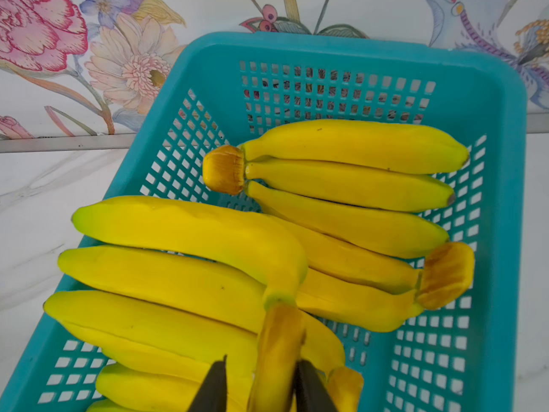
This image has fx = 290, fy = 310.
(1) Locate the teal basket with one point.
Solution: 502,196
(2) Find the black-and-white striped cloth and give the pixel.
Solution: not in this picture
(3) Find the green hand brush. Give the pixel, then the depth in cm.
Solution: can't see any green hand brush
